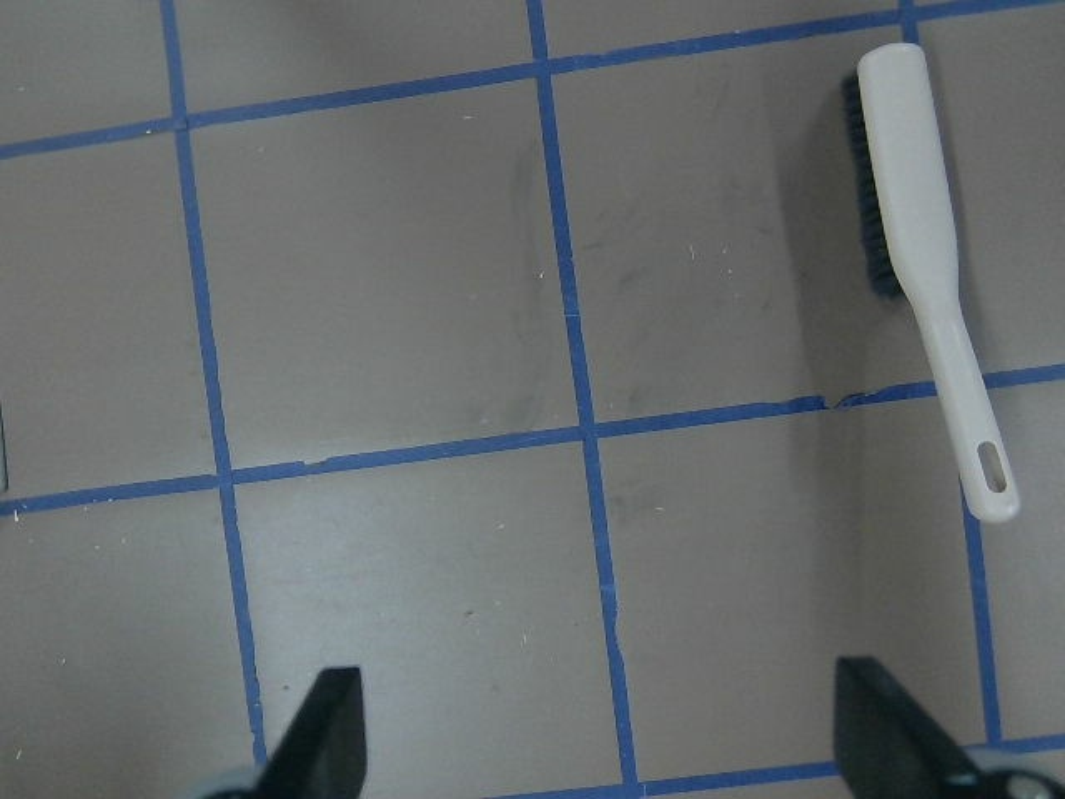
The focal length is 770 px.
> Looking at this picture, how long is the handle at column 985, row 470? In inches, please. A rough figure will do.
5 in
